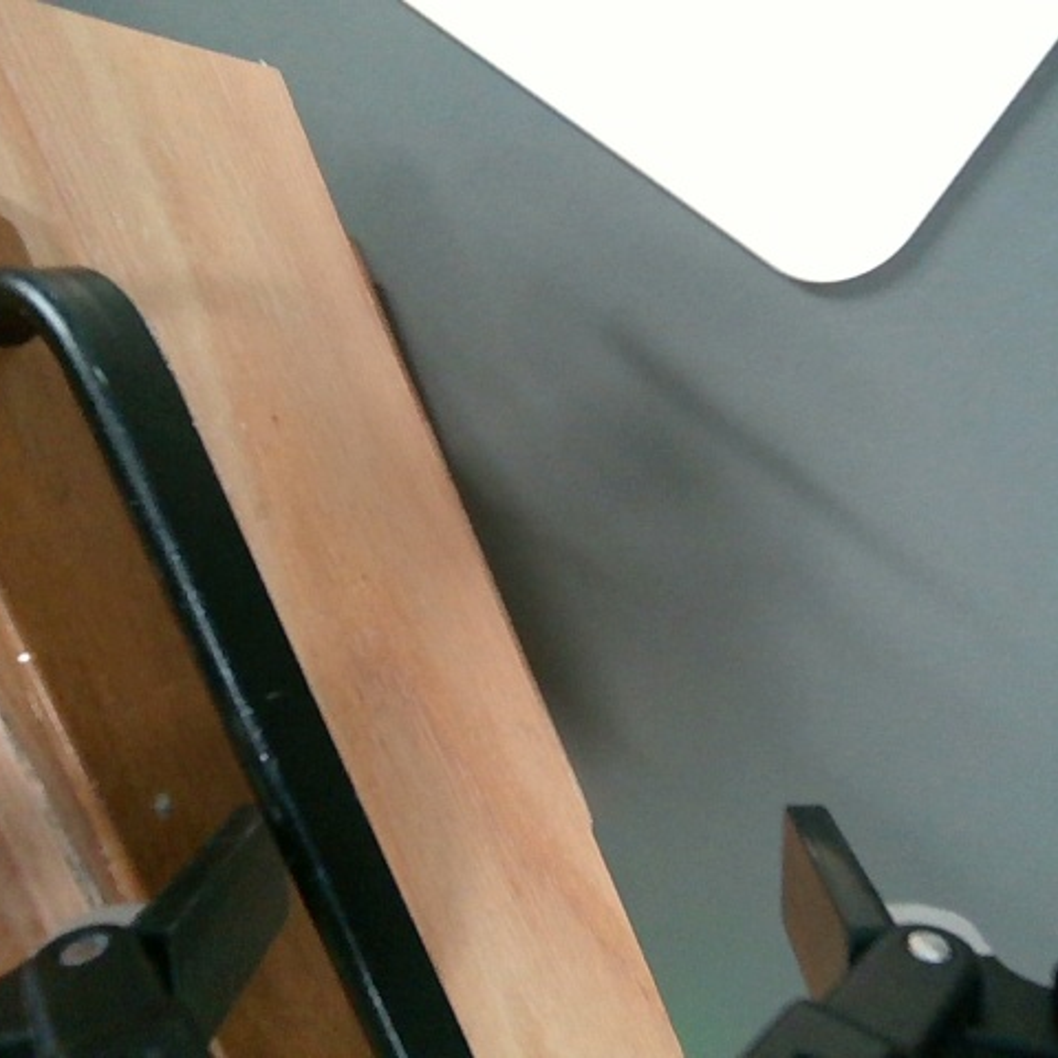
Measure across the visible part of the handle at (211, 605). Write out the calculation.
True size ≈ 12.5 cm
Endpoints: (3, 270), (429, 958)
Apparent size = sqrt((429 - 3)^2 + (958 - 270)^2) = 809 px
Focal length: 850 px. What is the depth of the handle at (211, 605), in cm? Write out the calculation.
Distance = focal length * true size / apparent size = 850 * 12.5 / 809 = 13.1 cm
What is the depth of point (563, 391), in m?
0.395
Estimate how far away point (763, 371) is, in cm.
35.0
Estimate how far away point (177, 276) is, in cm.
18.4
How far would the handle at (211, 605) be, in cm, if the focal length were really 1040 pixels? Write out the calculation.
Distance = focal length * true size / apparent size = 1040 * 12.5 / 809 = 16.1 cm
